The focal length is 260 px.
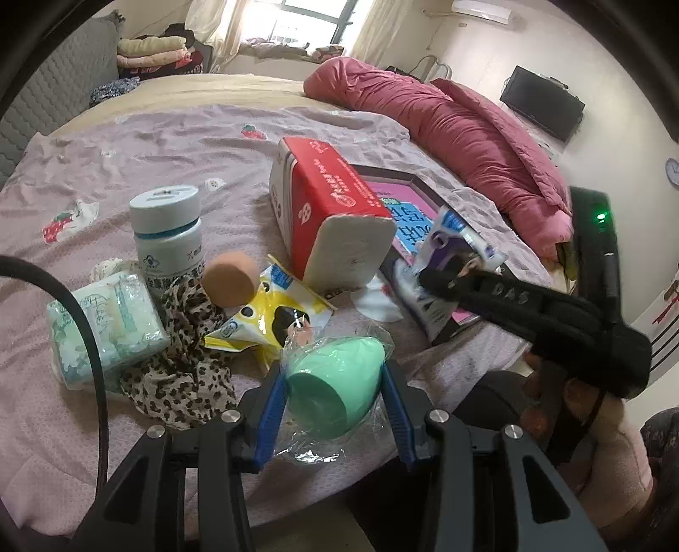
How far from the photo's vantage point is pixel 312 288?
23.6 centimetres

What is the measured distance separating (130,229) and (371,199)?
0.249 meters

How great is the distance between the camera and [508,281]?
110 millimetres

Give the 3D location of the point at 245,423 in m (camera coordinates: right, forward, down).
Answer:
(-0.029, 0.072, 0.040)

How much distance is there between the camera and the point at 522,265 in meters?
0.440

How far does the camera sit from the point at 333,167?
239 mm

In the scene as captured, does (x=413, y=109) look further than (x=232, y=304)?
Yes

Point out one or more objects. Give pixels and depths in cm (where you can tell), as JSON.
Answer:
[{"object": "pink quilt", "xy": [467, 131], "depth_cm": 66.3}, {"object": "white bottle", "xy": [168, 229], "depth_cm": 12.4}, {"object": "yellow packet", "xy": [271, 319], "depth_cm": 17.8}, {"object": "mint-green sponge egg", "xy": [335, 392], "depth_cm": 9.9}, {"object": "grey headboard", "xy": [55, 93]}, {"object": "tissue pack", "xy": [106, 327]}]

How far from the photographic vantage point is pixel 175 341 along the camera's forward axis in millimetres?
135

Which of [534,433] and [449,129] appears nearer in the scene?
[534,433]

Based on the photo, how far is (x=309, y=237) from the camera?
20.5 cm

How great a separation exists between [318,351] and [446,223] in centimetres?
15.9

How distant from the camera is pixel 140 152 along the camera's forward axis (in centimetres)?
31.3

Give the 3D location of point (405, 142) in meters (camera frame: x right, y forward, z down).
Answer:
(0.242, 0.766, -0.536)

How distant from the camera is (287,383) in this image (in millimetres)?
108

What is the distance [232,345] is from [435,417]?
13.4cm

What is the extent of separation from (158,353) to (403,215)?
376mm

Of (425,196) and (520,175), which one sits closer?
(425,196)
